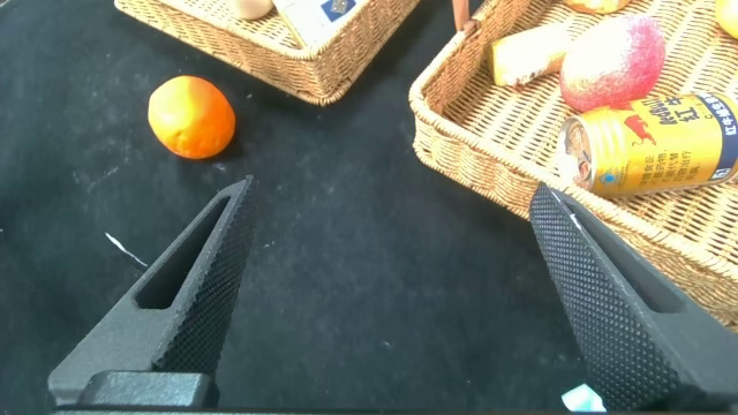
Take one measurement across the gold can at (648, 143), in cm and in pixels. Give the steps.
Actual size ≈ 6.1 cm
Edges: (643, 100), (654, 190)
Size in the image = √((654 − 643)² + (190 − 100)²) = 91 px
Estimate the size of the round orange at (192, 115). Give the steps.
Actual size ≈ 6.9 cm
Edges: (164, 144), (218, 91)
Size in the image = √((218 − 164)² + (144 − 91)²) = 76 px
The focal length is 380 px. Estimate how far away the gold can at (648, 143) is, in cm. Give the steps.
Depth = focal length × actual size / size in the image = 380 × 6.1 / 91 = 25.5 cm
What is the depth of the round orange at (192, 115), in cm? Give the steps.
Depth = focal length × actual size / size in the image = 380 × 6.9 / 76 = 34.5 cm
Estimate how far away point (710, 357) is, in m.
0.067
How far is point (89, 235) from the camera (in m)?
0.362
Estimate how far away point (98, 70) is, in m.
0.466
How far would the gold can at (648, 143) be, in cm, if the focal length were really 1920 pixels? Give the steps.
Depth = focal length × actual size / size in the image = 1920 × 6.1 / 91 = 128.7 cm
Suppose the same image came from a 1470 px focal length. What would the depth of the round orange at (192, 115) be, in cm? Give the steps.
Depth = focal length × actual size / size in the image = 1470 × 6.9 / 76 = 133.5 cm
